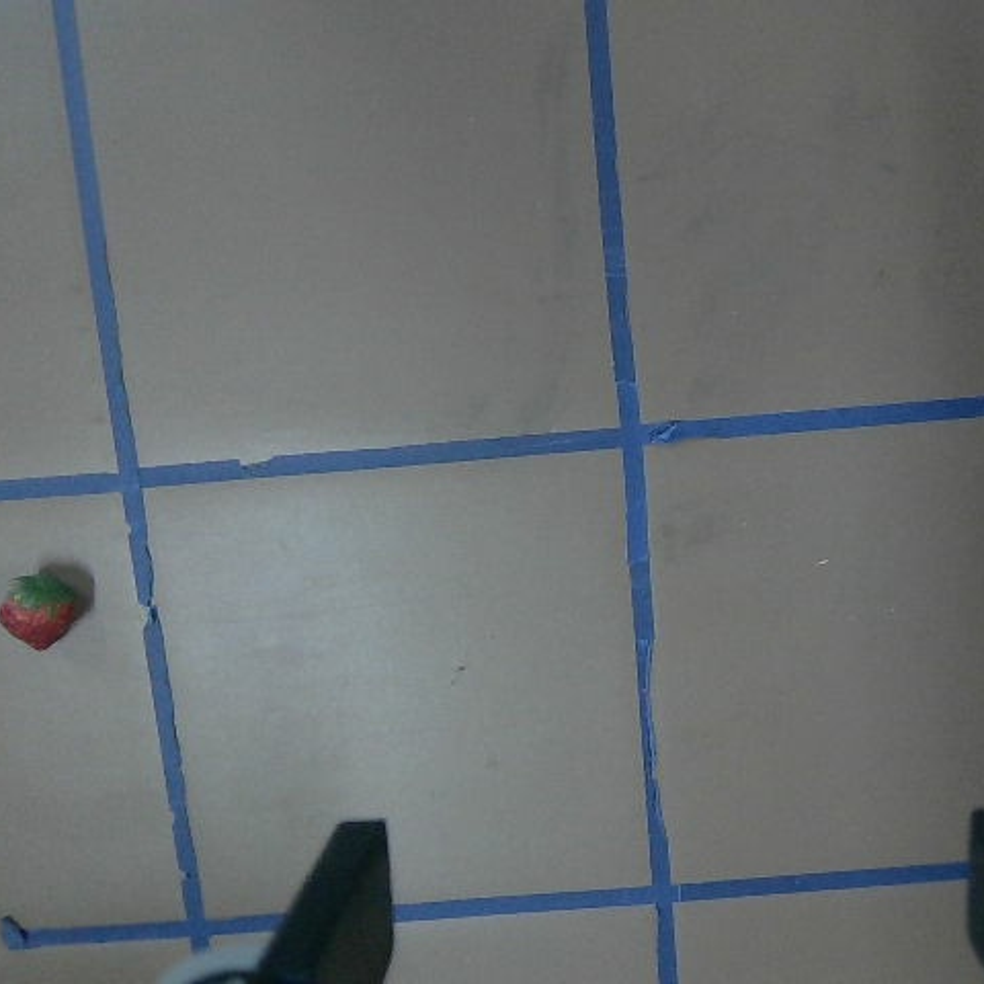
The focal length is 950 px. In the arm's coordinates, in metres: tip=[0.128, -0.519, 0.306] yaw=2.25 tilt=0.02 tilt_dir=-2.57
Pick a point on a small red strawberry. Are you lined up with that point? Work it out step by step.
Small red strawberry: pixel (39, 609)
Where the gripper would land: (631, 562)
Error right in the image ≈ -0.277 m
Error up in the image ≈ -0.013 m
Image right, in the arm's axes = (cos(yaw), sin(yaw)) = (cos(2.25), sin(2.25)) = (-0.628, 0.778)
Image up, in the arm's axes = (-sin(yaw), cos(yaw)) = (-0.778, -0.628)
Move = error right × image right + error up × image up = -0.277 × (-0.628, 0.778) + (-0.013) × (-0.778, -0.628) = (0.184, -0.207) m
Target = tip + move = (0.128, -0.519) + (0.184, -0.207) = (0.312, -0.726) m
Distance to move = √(0.184² + (-0.207)²) = 0.277 m
Lined up (within 0.02 m)? 0.277 ≥ 0.02, so no
